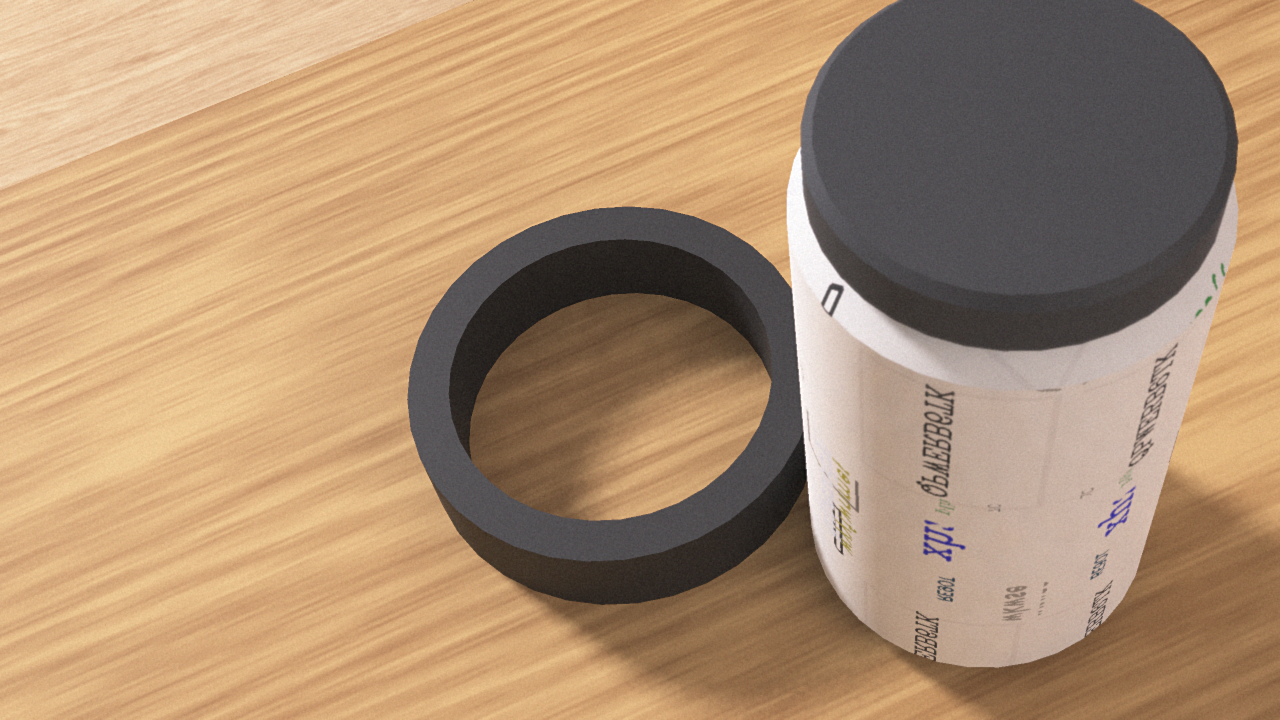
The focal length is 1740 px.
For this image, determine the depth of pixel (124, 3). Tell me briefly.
About 1829 millimeters from the camera.
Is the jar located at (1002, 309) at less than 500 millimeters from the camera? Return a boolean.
True
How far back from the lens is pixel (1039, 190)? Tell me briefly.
270 millimeters, roughly.
